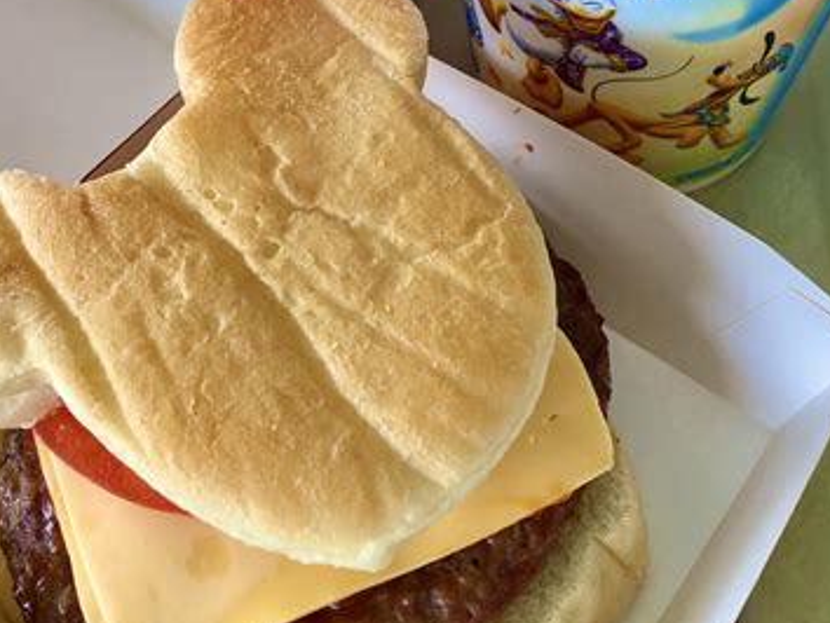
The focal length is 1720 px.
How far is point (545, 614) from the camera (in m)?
0.28
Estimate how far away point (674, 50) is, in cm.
29.7
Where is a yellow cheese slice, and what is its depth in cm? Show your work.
Position in the image: (259, 591)
Endpoints: (80, 605), (610, 446)
Span in the image = sqrt((610 - 80)^2 + (605 - 446)^2) = 553 px
Actual span: about 8.7 cm
Distance = focal length * actual span / span in the image = 1720 * 8.7 / 553 = 27.1 cm
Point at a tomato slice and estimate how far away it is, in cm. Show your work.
Position in the image: (97, 460)
Endpoints: (41, 420), (184, 516)
Span in the image = sqrt((184 - 41)^2 + (516 - 420)^2) = 172 px
Actual span: about 2.7 cm
Distance = focal length * actual span / span in the image = 1720 * 2.7 / 172 = 27.0 cm
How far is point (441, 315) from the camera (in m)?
0.26
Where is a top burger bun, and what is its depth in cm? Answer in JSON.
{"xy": [245, 284], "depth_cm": 26.4}
